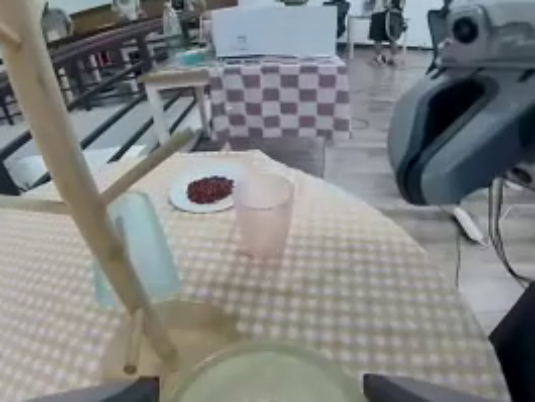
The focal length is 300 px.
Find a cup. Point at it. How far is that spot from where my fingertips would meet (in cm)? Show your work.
Where the fingertips would meet: pixel (288, 372), depth ≈ 11.0 cm
Cup: pixel (265, 237), depth ≈ 38.6 cm
Ahead = object depth - fingertip depth = 38.6 - 11.0 = 27.6 cm
Right of the fingertips ≈ -1.0 cm
Down from the fingertips ≈ -4.7 cm
Distance = √(ahead² + right² + down²) = √(27.6² + (-1.0)² + (-4.7)²) = 28.0 cm
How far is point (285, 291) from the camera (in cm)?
37.8
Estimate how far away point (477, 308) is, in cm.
119.1
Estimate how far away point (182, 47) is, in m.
1.440
